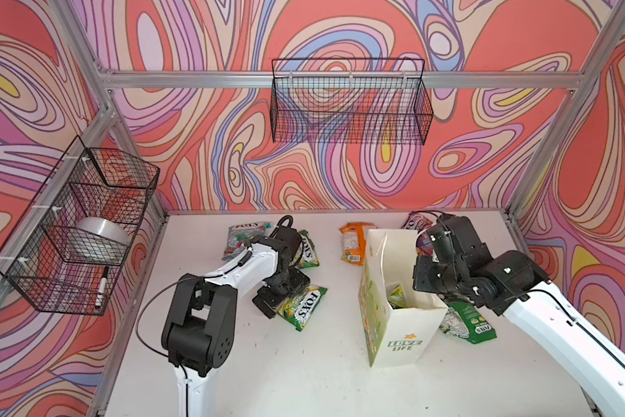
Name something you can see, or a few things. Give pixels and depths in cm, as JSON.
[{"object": "silver tape roll", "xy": [98, 232], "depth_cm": 75.4}]
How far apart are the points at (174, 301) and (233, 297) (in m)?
0.09
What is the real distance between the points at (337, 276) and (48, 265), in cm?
69.5
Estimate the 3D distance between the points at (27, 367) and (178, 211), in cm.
67.2
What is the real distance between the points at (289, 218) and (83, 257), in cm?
44.4
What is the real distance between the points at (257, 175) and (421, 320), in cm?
70.7
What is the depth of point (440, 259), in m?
0.59
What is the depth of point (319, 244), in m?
1.14
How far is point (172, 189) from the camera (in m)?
1.20
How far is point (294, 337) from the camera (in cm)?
94.9
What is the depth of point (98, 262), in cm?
76.6
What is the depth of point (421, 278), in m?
0.67
